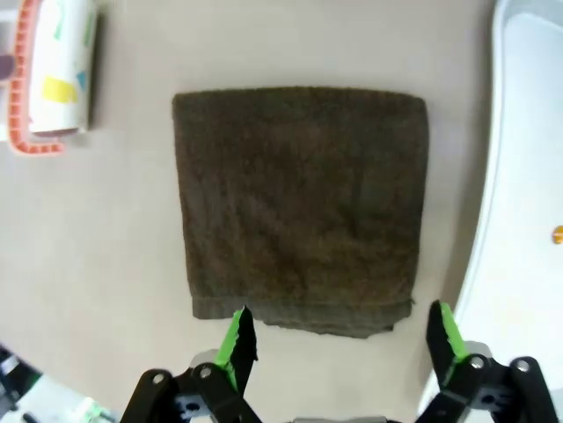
Side to side, the width of the folded brown towel @ (299, 203) is about 162 millimetres.
Measured from the camera, the folded brown towel @ (299, 203) is 202 millimetres away.
